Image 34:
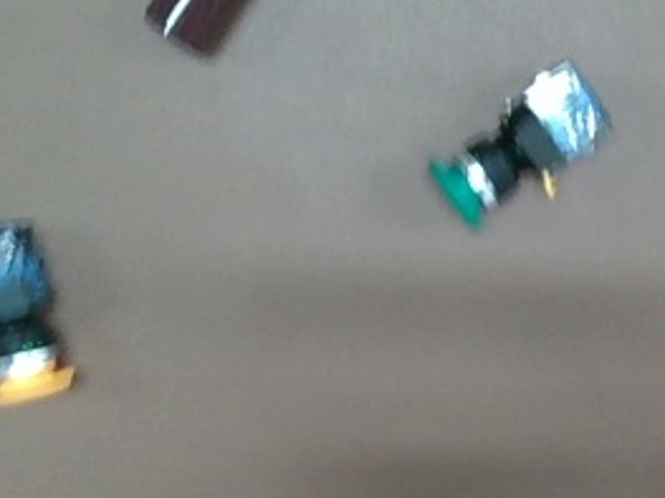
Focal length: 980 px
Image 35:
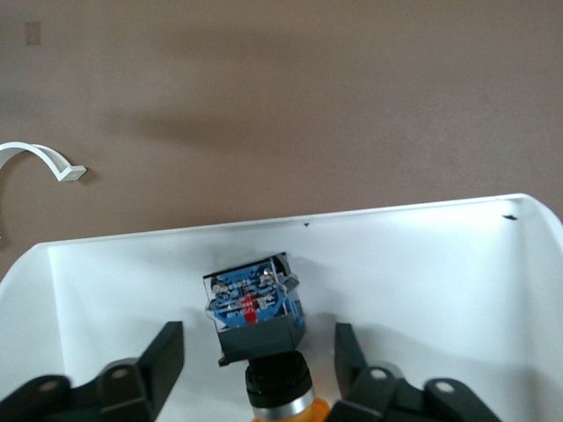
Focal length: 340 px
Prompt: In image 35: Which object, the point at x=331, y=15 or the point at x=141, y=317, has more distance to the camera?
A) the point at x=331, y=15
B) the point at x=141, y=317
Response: A)

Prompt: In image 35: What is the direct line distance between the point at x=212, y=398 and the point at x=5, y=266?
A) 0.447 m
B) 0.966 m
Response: A)

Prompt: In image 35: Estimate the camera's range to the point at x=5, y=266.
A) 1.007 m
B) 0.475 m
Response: B)

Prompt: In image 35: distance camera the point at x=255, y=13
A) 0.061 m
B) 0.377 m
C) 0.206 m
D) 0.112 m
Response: B)

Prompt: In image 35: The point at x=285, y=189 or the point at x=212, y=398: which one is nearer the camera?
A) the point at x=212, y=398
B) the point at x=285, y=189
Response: A)

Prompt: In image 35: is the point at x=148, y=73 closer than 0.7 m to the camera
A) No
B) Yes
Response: B)

